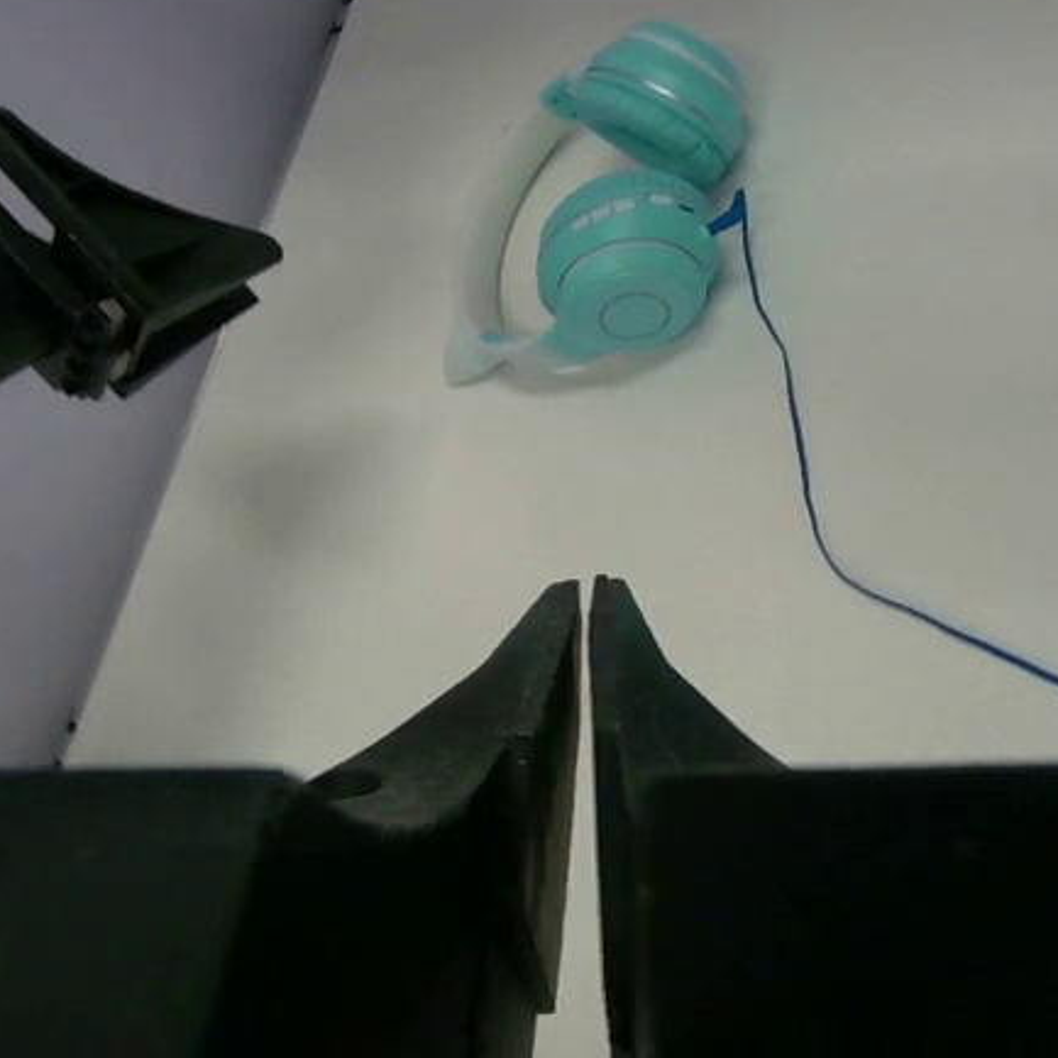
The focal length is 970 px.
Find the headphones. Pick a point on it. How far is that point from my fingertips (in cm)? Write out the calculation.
Where the fingertips would meet: pixel (586, 603), depth ≈ 14.9 cm
Headphones: pixel (629, 265), depth ≈ 42.2 cm
Ahead = object depth - fingertip depth = 42.2 - 14.9 = 27.3 cm
Right of the fingertips ≈ 0.9 cm
Down from the fingertips ≈ -11.2 cm
Straight-line distance = √(ahead² + right² + down²) = √(27.3² + 0.9² + (-11.2)²) = 29.5 cm
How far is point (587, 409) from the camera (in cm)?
49.6
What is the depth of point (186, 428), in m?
0.78
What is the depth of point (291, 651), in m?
0.57
